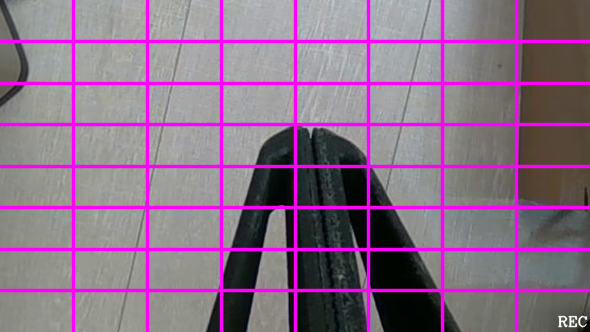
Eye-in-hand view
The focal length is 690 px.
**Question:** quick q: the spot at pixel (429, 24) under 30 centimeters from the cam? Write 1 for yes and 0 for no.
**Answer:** 0

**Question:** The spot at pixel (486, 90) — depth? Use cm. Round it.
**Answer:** About 67 centimeters.

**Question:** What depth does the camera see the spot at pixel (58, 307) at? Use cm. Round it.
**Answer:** About 65 centimeters.

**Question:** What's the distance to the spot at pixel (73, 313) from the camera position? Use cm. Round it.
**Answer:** About 65 centimeters.

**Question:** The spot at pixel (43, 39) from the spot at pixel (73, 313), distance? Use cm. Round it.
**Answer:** About 27 centimeters.

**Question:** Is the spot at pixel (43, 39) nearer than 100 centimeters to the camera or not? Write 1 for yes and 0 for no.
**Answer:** 1

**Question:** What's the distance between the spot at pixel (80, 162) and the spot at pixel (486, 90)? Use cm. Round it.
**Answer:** About 40 centimeters.

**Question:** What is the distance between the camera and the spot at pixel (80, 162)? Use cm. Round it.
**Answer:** About 65 centimeters.

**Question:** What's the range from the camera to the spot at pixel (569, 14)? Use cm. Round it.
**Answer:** About 58 centimeters.

